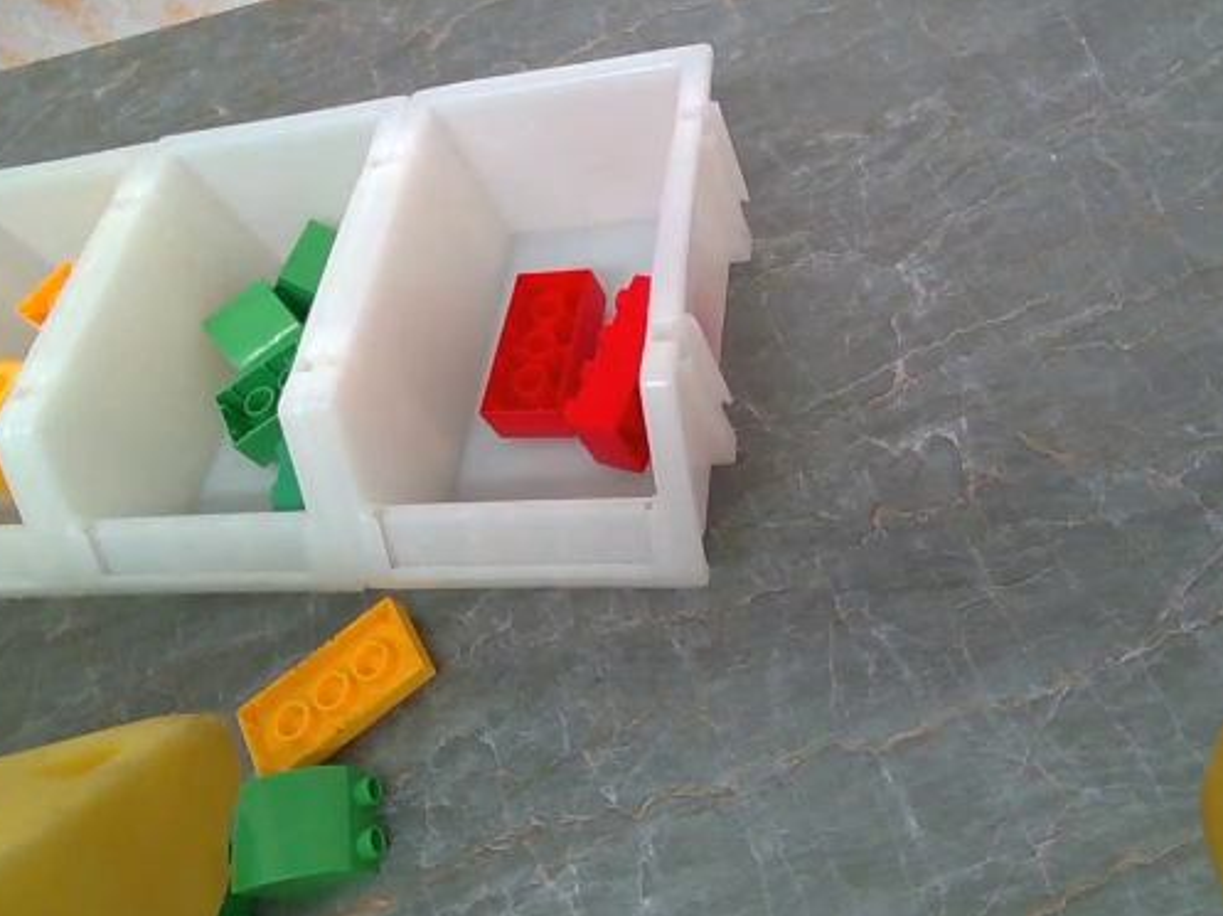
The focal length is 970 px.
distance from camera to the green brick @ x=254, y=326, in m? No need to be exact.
About 0.40 metres.

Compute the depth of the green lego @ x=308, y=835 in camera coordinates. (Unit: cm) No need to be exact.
Looks like 29 centimetres.

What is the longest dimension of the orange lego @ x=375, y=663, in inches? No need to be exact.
Estimated 3 inches.

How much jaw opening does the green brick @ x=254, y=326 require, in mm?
About 30 millimetres.

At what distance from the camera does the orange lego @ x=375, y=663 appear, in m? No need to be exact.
The depth is 0.32 metres.

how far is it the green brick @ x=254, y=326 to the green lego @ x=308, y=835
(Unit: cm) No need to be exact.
Just about 21 centimetres.

